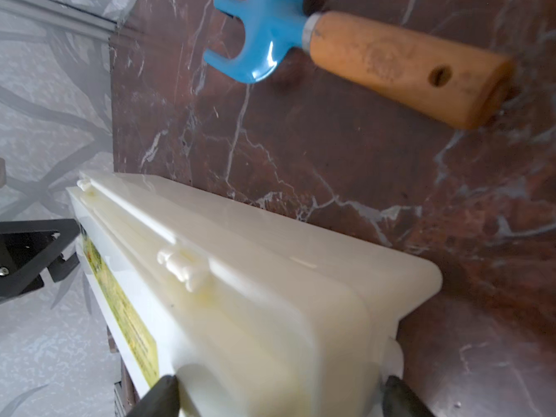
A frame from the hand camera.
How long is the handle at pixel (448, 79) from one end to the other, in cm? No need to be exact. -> 8 cm or so.
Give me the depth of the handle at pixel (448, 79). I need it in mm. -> It's 94 mm away.
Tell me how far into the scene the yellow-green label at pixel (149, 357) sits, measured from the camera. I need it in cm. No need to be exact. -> The yellow-green label at pixel (149, 357) sits about 11 cm away.
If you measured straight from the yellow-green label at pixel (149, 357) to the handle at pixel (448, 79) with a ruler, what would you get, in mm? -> 147 mm
